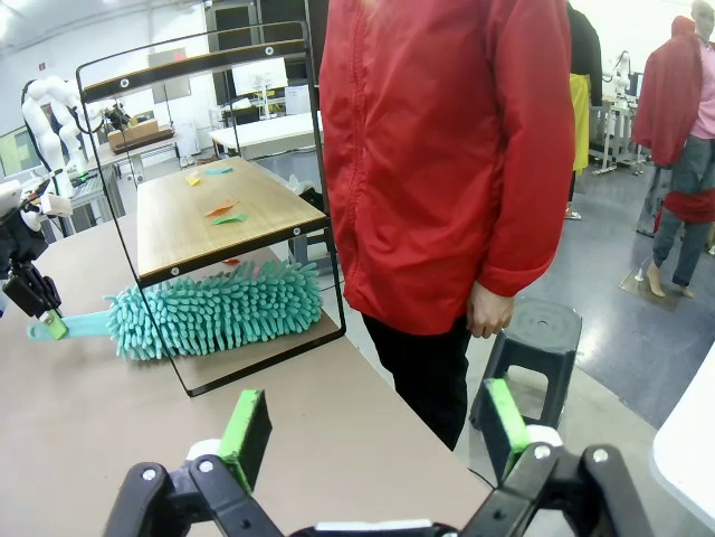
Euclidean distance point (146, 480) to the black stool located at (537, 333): 1.221 m
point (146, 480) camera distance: 0.085 m
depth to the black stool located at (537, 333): 1.140 m
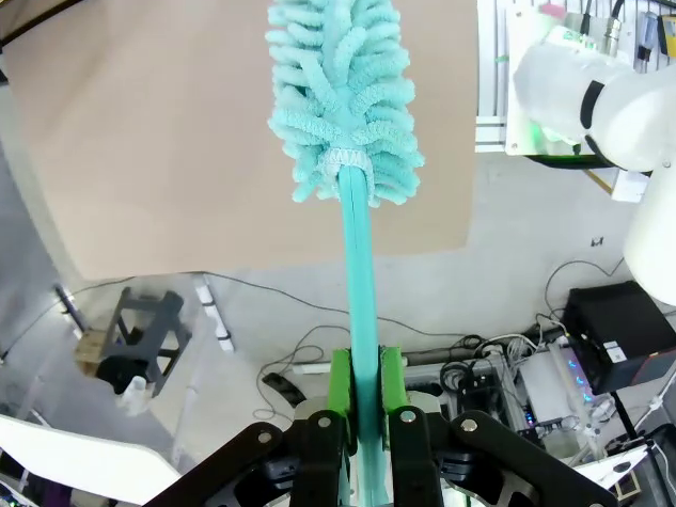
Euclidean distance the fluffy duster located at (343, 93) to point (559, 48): 0.461 m
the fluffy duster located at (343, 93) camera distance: 0.135 m
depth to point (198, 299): 1.730 m
